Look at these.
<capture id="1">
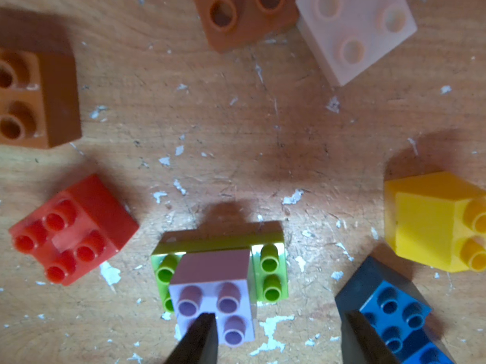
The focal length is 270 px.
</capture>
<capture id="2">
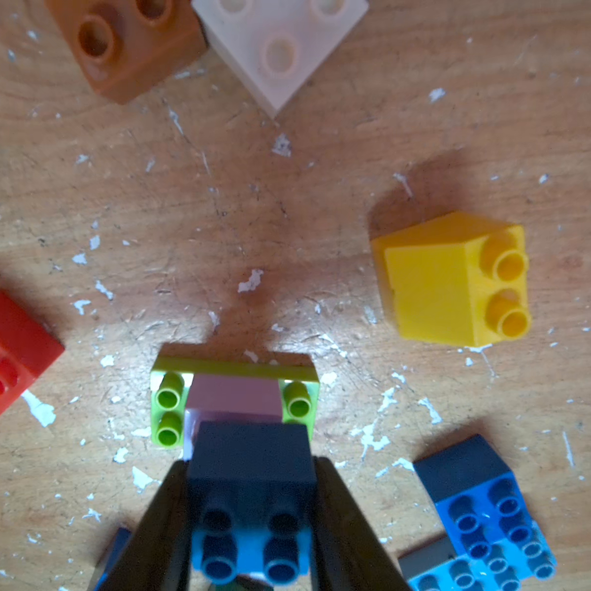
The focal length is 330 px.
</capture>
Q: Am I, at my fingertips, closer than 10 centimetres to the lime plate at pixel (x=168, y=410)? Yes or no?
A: Yes
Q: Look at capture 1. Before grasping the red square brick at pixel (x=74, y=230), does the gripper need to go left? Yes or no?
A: Yes
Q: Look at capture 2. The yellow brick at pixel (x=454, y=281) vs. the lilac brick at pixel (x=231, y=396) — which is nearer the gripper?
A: The lilac brick
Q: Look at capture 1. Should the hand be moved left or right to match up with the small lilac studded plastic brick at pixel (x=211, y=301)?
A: Left
